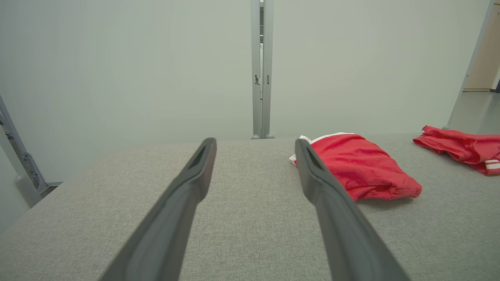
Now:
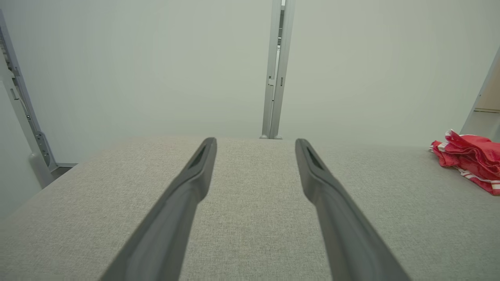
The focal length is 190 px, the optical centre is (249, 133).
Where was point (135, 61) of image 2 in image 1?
[116, 72]
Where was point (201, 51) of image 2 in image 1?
[182, 55]
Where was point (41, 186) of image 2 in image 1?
[31, 208]
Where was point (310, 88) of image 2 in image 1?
[297, 84]
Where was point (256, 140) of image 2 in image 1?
[246, 141]
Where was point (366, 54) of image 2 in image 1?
[350, 44]
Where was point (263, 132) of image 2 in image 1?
[254, 132]
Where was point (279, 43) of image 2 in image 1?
[261, 41]
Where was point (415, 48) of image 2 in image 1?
[398, 34]
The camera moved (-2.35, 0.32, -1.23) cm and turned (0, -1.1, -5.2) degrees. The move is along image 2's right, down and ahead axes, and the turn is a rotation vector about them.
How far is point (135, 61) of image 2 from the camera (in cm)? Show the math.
Match in image 1: (116, 72)
Lens distortion: small
With the camera's turn undone = (116, 72) rotated by (0, 1.1, 5.2) degrees = (127, 61)
Disparity in x = 127 − 135 = -8 px, too small to triangulate
Depth by eye ≈ 73.1 cm
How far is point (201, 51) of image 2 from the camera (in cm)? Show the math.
Match in image 1: (182, 55)
Lens distortion: small
With the camera's turn undone = (182, 55) rotated by (0, 1.1, 5.2) degrees = (193, 50)
Disparity in x = 193 − 201 = -8 px, too small to triangulate
Depth by eye ≈ 72.5 cm
